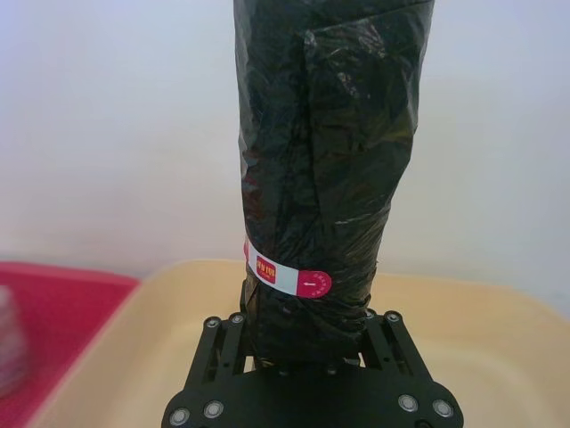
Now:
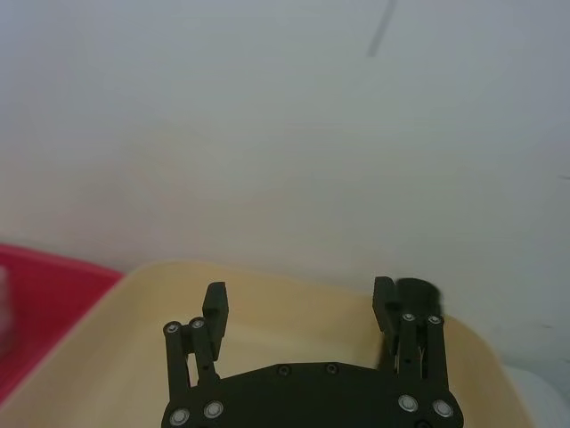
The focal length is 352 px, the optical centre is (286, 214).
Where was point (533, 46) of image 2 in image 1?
out of view
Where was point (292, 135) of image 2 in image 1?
hidden
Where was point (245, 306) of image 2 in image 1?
hidden
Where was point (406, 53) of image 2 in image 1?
out of view
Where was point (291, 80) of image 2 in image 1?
hidden
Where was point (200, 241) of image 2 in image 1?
[218, 232]
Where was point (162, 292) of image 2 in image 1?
[184, 294]
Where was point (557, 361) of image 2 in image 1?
out of view
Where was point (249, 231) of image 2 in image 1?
hidden
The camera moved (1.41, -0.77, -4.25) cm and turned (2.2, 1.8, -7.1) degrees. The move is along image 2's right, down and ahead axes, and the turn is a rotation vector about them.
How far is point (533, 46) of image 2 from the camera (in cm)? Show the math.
Match in image 1: out of view, so can't triangulate
Depth ≈ 26.2 cm
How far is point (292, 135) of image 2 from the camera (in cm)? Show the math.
Match in image 1: hidden, so can't triangulate
Depth ≈ 32.3 cm
